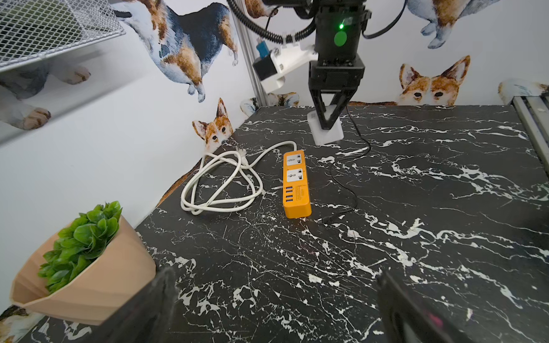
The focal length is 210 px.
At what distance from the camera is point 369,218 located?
0.356 meters

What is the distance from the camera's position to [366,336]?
25.0 cm

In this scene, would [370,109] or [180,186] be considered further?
[370,109]

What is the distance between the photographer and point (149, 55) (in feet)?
1.647

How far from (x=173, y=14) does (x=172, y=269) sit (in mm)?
571

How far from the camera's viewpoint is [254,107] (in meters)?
0.845

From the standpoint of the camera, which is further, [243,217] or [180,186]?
[180,186]

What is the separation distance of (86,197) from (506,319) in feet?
2.208

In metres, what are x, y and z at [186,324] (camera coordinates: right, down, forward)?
(-0.125, 0.205, 0.309)

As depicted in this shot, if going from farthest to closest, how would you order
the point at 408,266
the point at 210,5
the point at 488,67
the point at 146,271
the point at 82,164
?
the point at 210,5, the point at 488,67, the point at 82,164, the point at 146,271, the point at 408,266

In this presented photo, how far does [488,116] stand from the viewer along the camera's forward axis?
45.9cm

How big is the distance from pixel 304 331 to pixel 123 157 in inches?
19.13

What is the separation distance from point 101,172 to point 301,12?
48.2cm

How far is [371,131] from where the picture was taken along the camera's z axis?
531 millimetres

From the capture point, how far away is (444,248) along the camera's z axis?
29.4 centimetres

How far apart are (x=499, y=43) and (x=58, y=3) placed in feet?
2.664

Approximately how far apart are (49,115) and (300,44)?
452 millimetres

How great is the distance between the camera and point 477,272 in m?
0.264

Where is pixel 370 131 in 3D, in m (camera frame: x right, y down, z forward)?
(0.248, -0.099, 0.533)

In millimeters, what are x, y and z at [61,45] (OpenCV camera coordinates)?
(-293, -163, 285)

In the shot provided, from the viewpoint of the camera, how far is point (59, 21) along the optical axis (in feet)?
0.914

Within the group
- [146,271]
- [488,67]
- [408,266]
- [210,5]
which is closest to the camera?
[408,266]

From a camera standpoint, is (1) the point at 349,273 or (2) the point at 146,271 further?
(2) the point at 146,271
